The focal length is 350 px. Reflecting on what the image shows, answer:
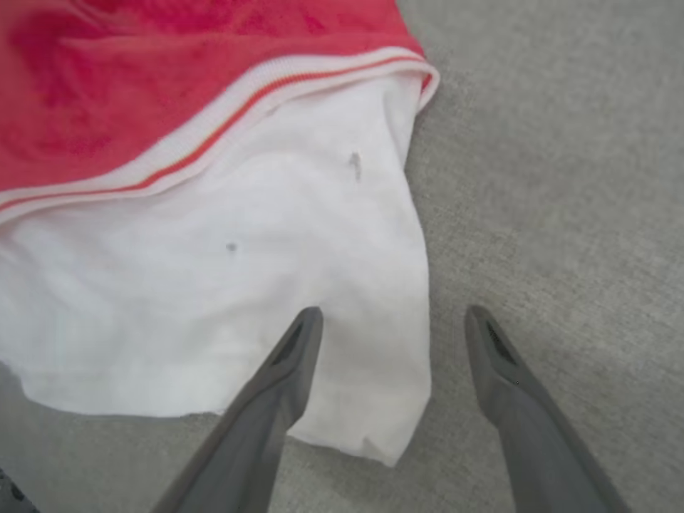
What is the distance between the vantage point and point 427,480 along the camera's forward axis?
107 millimetres

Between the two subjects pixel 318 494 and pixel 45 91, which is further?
pixel 45 91

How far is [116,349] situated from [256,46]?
112mm

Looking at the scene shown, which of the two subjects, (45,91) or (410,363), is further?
(45,91)

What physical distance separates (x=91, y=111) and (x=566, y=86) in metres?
0.17

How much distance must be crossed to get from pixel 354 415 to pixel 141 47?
0.14 meters

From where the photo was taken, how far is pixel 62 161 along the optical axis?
13.6cm

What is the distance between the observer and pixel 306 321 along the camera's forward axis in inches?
3.94

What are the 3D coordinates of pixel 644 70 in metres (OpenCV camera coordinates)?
(0.103, -0.064, 0.107)

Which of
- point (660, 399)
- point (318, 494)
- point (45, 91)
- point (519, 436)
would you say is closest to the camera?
point (519, 436)

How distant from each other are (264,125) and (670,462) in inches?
6.29

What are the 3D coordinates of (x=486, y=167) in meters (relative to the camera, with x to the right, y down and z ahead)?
(0.048, -0.030, 0.113)

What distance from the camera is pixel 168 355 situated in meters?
0.13

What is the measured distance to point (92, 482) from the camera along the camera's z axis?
14.3cm

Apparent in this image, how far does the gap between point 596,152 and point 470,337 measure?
0.245 ft

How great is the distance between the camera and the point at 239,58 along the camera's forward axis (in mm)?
120

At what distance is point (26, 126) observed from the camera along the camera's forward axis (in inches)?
5.51

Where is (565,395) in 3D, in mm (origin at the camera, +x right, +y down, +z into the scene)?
(67, 42, 98)

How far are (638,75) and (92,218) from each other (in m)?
0.20

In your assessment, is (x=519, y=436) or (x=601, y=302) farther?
(x=601, y=302)

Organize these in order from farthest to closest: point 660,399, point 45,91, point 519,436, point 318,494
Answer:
point 45,91 → point 318,494 → point 660,399 → point 519,436

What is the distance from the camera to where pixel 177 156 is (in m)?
0.12

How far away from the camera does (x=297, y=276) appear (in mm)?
116
